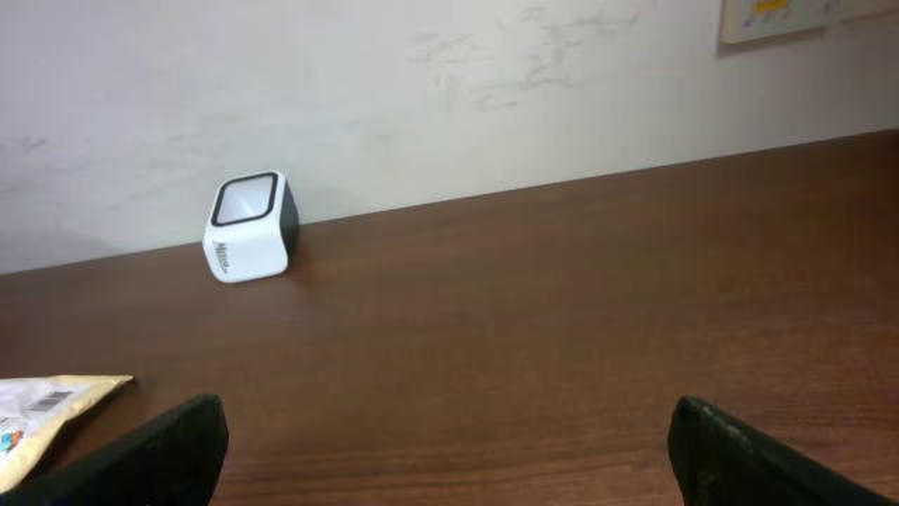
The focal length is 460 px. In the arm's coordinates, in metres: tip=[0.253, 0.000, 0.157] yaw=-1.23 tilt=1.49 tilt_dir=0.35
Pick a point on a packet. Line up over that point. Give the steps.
Packet: at (42, 401)
Spot straight below the gripper: below the image
Offset right in the image ≈ -0.326 m
Offset up in the image ≈ 0.169 m
Image right, in the arm's axes = (cos(yaw), sin(yaw)) = (cos(-1.23), sin(-1.23)) = (0.334, -0.942)
Image up, in the arm's axes = (-sin(yaw), cos(yaw)) = (0.942, 0.334)
Move = offset right × image right + offset up × image up = -0.326 × (0.334, -0.942) + 0.169 × (0.942, 0.334) = (0.050, 0.364) m
New position = tip + move = (0.253, 0.000) + (0.050, 0.364) = (0.303, 0.364) m
Distance to move = √(0.050² + 0.364²) = 0.367 m
Lined up already (within 0.02 m)? 0.367 ≥ 0.02, so no
